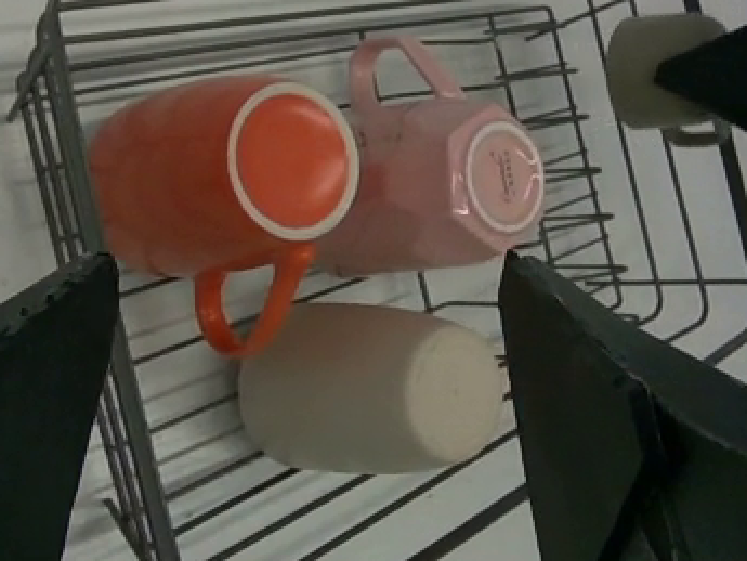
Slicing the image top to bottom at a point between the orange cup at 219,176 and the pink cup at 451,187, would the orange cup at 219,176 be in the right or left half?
left
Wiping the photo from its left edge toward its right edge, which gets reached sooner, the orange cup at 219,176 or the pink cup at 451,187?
the orange cup
